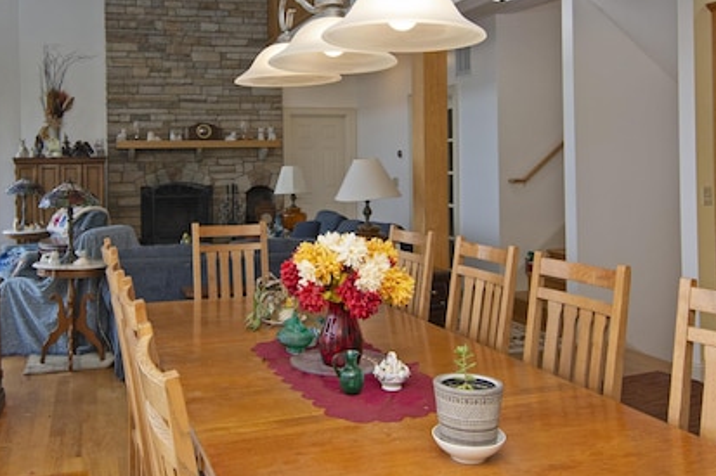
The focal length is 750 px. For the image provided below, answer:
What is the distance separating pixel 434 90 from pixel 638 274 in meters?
1.98

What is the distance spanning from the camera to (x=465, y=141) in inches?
292

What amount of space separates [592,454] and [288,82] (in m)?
1.85

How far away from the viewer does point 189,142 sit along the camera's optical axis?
915 cm

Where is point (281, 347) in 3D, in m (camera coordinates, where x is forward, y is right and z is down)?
(2.39, -0.24, 0.34)

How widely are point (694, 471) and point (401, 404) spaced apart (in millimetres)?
651

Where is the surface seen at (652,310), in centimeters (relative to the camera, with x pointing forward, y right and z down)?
(530, 205, 50)

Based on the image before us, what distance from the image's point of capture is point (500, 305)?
2.54 meters

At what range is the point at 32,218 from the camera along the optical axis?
8.26m

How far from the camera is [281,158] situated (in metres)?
9.80

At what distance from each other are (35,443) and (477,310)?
2.25 meters

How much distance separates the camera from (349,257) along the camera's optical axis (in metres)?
1.99

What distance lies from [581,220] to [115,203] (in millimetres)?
6008

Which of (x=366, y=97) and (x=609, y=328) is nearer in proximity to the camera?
(x=609, y=328)

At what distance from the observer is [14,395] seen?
170 inches

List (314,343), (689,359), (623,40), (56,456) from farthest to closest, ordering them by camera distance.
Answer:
(623,40) → (56,456) → (314,343) → (689,359)

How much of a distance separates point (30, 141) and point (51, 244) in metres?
2.89

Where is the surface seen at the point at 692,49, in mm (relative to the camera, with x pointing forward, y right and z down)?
(4283, 1922, -1088)

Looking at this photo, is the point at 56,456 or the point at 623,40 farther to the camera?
the point at 623,40

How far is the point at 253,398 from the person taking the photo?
1.87 meters

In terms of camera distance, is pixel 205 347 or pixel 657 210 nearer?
pixel 205 347

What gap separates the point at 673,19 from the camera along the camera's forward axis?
195 inches

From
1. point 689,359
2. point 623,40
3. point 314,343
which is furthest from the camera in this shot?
point 623,40
